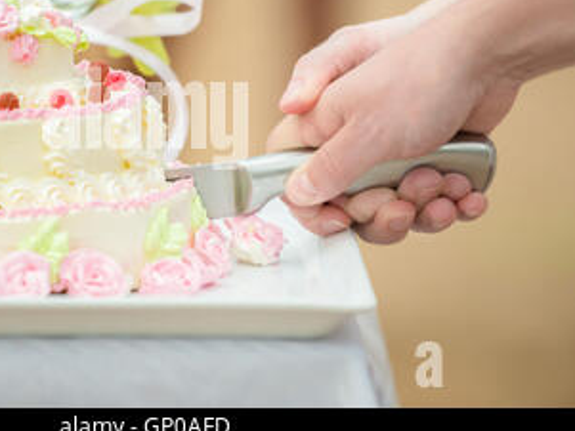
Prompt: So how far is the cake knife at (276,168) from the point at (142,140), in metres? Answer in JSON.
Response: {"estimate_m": 0.070}

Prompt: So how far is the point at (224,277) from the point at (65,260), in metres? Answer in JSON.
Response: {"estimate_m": 0.081}

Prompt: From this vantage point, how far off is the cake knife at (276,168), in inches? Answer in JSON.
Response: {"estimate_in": 33.1}

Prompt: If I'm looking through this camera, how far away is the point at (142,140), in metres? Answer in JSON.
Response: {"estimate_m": 0.822}

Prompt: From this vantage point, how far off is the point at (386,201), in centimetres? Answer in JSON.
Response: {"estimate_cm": 86.7}

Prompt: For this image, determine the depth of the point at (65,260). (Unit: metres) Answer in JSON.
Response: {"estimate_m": 0.774}

